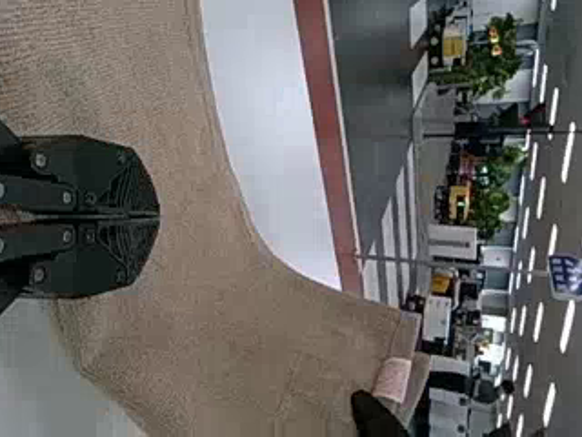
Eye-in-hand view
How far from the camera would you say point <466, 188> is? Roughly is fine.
About 9.0m from the camera.
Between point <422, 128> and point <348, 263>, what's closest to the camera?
Point <348, 263> is in front.
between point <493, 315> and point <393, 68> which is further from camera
Point <493, 315>, by depth.
